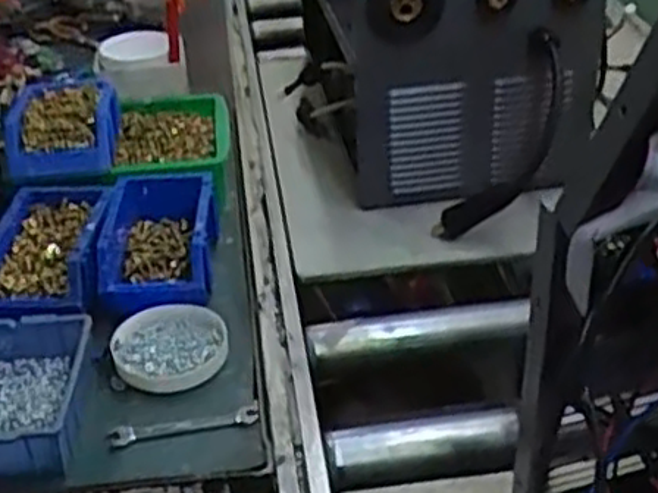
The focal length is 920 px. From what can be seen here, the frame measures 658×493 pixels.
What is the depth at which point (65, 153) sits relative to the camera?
3.364 ft

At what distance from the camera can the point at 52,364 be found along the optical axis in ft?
2.688

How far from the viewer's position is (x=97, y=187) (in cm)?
99.6

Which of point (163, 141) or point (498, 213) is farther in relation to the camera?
point (163, 141)

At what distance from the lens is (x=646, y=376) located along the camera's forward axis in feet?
1.938

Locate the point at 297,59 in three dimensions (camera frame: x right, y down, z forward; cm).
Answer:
(-5.6, -33.3, 162.7)

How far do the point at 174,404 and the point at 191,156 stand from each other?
0.397 metres

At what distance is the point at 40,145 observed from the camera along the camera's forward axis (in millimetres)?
1018

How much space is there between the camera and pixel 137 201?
995mm

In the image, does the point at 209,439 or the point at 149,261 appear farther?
the point at 149,261

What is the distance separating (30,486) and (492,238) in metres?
0.554

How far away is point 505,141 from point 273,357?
1.349 feet

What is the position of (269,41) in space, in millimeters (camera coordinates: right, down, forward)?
(-115, -394, 1759)

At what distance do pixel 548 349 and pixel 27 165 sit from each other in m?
0.658

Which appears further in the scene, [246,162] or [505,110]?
[246,162]

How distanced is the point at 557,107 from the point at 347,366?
34.5cm

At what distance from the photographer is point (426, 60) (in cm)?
103.2

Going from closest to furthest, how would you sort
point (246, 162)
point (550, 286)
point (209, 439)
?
point (550, 286)
point (209, 439)
point (246, 162)

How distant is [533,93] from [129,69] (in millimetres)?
522

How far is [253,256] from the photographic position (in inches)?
39.86

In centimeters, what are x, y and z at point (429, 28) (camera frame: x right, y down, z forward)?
(11.0, -23.9, 100.5)

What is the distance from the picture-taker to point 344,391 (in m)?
0.981

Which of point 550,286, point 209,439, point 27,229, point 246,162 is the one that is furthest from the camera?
point 246,162
